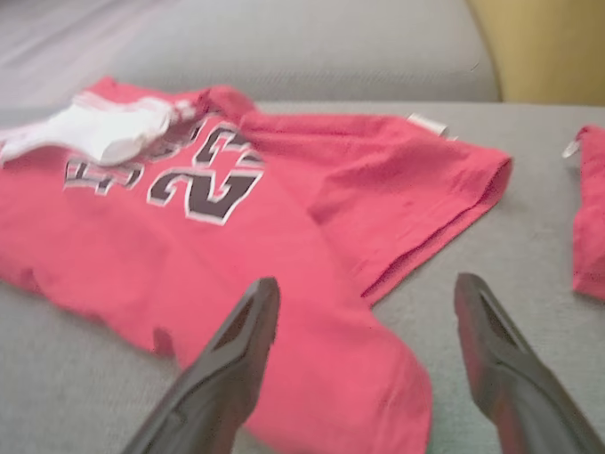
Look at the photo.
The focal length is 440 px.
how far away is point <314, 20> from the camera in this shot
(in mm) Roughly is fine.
642 mm
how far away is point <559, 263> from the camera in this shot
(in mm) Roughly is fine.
219 mm
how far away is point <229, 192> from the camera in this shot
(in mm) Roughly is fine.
277 mm
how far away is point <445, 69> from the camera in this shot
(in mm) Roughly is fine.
561 mm
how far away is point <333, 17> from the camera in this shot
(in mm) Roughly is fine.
647 mm
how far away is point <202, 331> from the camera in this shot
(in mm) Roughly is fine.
184 mm
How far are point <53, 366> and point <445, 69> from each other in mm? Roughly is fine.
531 mm
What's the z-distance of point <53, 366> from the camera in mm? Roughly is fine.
215 mm
